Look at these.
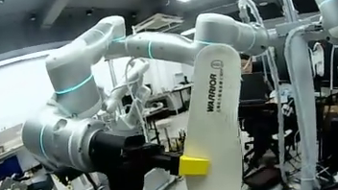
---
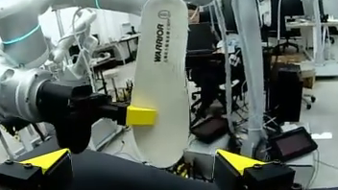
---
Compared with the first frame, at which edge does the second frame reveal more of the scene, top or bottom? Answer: bottom
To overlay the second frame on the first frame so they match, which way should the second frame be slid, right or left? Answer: right
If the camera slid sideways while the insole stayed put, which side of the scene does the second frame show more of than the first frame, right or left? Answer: right
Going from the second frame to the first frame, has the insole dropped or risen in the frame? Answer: dropped
